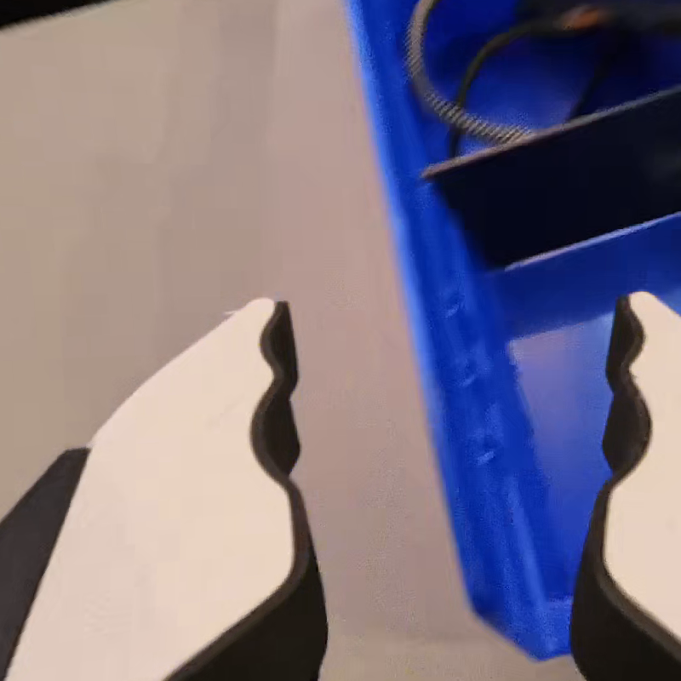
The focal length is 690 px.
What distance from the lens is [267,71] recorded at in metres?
0.57

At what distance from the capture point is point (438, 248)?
0.710 feet

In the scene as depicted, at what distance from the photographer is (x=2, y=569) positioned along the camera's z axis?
0.08 meters

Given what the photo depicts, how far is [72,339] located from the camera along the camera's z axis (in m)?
0.54

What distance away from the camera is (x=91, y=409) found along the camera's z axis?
51.0 cm
